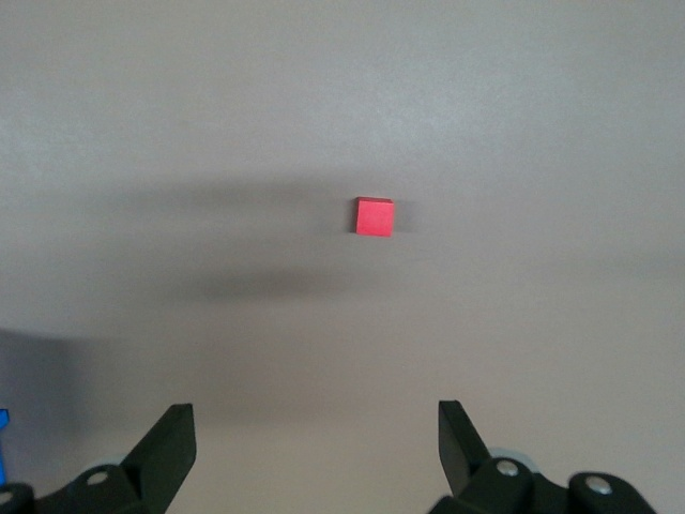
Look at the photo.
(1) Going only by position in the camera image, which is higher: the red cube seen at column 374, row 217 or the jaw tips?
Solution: the red cube seen at column 374, row 217
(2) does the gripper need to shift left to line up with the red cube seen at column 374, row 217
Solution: nope
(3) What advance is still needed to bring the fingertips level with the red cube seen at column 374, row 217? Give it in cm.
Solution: 26.6 centimetres
